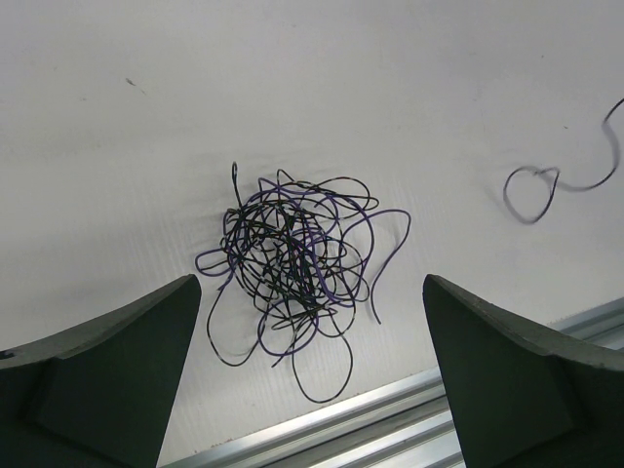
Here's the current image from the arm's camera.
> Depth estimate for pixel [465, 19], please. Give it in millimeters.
350 millimeters
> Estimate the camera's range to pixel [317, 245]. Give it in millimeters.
299 millimeters
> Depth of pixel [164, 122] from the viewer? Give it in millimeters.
272 millimeters
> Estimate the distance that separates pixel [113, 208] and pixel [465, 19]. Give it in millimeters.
343 millimeters
